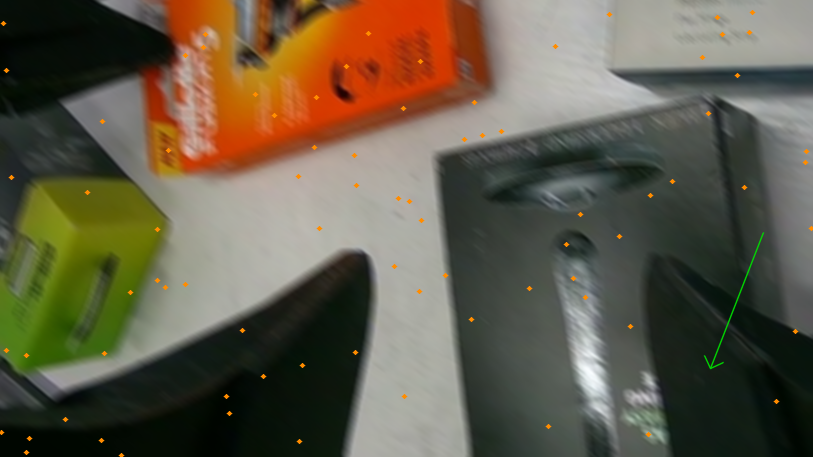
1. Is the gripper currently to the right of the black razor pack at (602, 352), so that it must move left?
no
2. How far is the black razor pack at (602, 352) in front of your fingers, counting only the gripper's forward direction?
0.010 meters
